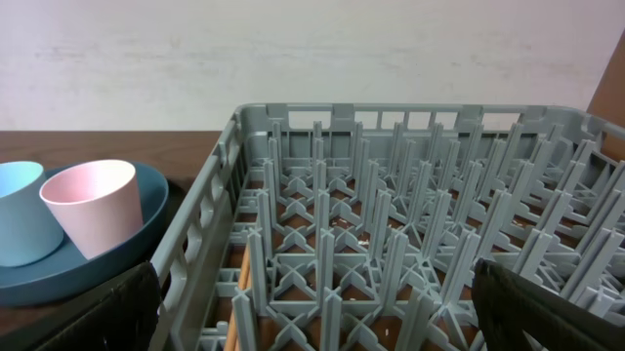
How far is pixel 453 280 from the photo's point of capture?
0.844 feet

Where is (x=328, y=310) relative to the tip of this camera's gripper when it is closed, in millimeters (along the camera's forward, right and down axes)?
(96, 12, 48)

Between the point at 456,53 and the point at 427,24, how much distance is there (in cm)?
7.3

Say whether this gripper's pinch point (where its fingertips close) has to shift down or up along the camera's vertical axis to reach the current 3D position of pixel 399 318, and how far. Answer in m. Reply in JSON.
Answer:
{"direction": "down", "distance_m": 0.085}

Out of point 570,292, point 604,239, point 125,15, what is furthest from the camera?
point 125,15

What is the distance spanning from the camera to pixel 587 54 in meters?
0.539

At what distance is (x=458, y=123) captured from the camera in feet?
1.470

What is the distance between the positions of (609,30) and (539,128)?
25.2 centimetres

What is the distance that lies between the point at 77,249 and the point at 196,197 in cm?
18.4

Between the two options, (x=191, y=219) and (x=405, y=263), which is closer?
(x=191, y=219)

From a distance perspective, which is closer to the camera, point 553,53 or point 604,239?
point 604,239

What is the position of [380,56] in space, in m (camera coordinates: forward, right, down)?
(0.539, 0.121, -0.202)

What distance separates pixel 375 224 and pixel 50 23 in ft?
1.983

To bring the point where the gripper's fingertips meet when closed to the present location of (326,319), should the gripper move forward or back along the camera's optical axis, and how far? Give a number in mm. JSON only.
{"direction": "forward", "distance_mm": 100}

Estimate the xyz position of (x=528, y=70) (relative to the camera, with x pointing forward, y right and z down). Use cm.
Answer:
(55.2, 38.6, -18.3)

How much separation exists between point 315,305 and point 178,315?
0.349ft

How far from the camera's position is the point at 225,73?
55.2cm

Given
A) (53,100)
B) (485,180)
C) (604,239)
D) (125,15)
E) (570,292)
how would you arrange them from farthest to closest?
(53,100) > (125,15) > (485,180) > (570,292) > (604,239)

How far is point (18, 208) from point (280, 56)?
1.334 feet

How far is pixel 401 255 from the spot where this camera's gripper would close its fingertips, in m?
0.170

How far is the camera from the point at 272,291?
0.277 meters

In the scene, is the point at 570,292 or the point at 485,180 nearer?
the point at 570,292

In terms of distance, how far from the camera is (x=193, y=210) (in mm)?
244

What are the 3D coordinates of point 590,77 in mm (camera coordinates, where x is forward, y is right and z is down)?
(559, 500, -172)

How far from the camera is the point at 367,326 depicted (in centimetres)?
25.0

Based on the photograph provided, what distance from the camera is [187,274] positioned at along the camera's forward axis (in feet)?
0.757

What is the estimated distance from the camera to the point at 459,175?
0.439 m
